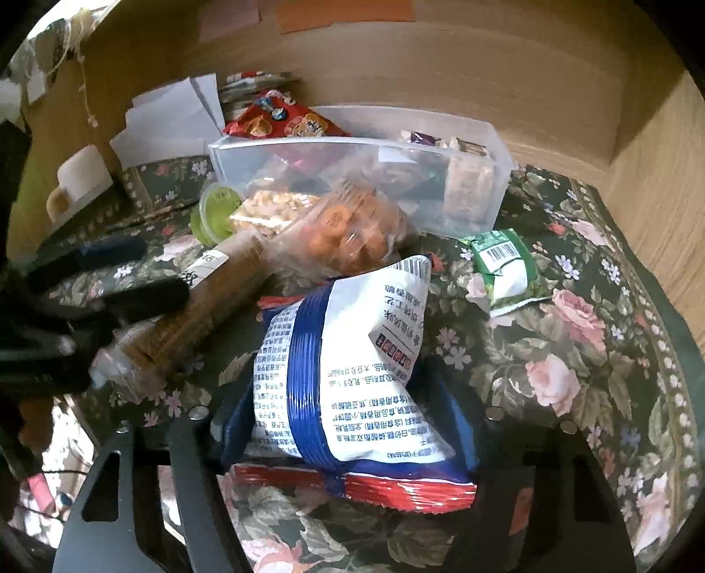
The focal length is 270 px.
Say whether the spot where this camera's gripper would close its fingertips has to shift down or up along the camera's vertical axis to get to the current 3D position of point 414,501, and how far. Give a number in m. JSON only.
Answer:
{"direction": "down", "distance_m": 0.028}

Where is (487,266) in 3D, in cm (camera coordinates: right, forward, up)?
(8.7, 15.2, 1.6)

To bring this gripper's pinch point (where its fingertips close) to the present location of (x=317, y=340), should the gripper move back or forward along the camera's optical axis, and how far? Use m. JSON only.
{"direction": "back", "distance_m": 0.045}

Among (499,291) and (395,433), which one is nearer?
(395,433)

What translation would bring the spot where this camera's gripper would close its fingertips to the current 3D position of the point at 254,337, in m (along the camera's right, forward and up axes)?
(-0.052, 0.013, 0.011)

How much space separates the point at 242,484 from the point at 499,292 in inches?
6.57

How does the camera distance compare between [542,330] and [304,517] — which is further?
[542,330]

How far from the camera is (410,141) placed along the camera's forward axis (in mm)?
189

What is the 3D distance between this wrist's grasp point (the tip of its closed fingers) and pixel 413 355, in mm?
49

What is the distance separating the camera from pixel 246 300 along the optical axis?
0.156m

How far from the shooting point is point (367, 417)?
0.071 m

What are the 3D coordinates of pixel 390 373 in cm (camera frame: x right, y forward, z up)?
(1.2, 7.4, -2.3)

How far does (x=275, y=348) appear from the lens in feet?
0.296

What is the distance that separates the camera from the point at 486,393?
111mm

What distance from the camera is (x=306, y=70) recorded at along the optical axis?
30.8cm

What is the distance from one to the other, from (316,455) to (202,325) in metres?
0.092

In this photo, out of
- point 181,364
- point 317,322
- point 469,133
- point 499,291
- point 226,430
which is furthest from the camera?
point 469,133

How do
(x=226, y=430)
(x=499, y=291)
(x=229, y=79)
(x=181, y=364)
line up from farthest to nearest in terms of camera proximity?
(x=229, y=79) → (x=499, y=291) → (x=181, y=364) → (x=226, y=430)

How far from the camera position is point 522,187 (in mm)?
258

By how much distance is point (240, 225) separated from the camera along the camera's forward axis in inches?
7.45

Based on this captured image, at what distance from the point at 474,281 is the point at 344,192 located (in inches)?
3.96

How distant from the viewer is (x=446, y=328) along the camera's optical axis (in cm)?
14.2

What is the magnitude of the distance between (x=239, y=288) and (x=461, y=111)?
36.0cm

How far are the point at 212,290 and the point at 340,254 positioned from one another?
0.071 m

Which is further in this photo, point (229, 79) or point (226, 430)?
point (229, 79)

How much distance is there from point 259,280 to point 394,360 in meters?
0.106

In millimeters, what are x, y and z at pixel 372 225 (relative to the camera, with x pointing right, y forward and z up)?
(14, 145, 36)
